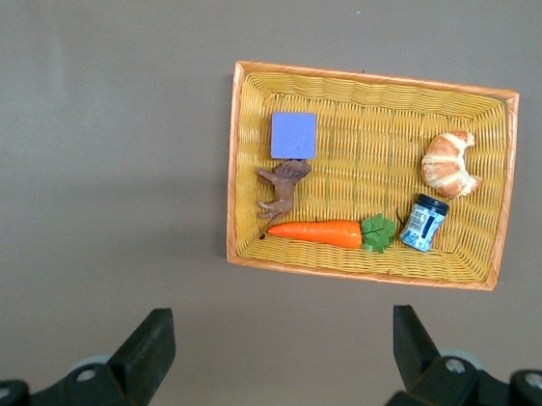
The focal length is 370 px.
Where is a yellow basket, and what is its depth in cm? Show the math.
Pixel: (379, 121)
Opposite edges: (230, 162), (511, 191)
Size in the image = √((511 − 230)² + (191 − 162)²) = 282 px
Actual size ≈ 39.5 cm
Distance from the camera = focal length × actual size / size in the image = 370 × 39.5 / 282 = 51.8 cm
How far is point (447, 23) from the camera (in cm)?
56.2
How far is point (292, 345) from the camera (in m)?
0.603
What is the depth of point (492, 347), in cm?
60.3
